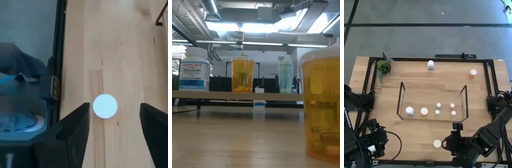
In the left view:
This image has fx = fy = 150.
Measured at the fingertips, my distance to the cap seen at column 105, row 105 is 171 millimetres.
